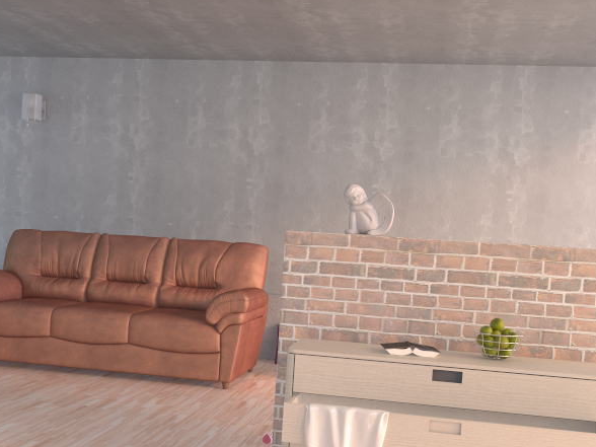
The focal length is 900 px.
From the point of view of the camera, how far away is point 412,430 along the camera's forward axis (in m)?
3.08

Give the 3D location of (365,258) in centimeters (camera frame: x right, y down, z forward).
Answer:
(28, 15, 378)

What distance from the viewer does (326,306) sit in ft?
12.5

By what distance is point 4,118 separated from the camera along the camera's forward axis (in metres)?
7.93

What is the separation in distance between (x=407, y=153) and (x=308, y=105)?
2.98ft

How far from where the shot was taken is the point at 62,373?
5.99 meters

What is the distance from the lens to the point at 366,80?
24.5 ft

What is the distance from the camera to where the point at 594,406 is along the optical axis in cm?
320

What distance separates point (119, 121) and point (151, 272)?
177cm

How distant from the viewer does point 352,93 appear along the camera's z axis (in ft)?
24.5

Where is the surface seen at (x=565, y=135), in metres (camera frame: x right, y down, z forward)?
(2.07, -0.68, 7.23)

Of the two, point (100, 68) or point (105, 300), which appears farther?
point (100, 68)

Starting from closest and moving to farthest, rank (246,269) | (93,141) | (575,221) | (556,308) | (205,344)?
1. (556,308)
2. (205,344)
3. (246,269)
4. (575,221)
5. (93,141)

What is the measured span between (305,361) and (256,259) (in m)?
3.26

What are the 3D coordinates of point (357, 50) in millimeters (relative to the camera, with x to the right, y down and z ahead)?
(445, -1315, 6992)

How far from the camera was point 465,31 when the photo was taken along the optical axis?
246 inches

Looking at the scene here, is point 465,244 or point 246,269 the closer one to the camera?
point 465,244

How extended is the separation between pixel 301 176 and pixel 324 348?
4.16 meters

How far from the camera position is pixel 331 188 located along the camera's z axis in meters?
7.49

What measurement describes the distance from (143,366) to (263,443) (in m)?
1.73

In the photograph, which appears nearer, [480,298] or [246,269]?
[480,298]

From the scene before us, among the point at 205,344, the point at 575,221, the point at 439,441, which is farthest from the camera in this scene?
the point at 575,221

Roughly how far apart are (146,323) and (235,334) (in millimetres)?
609
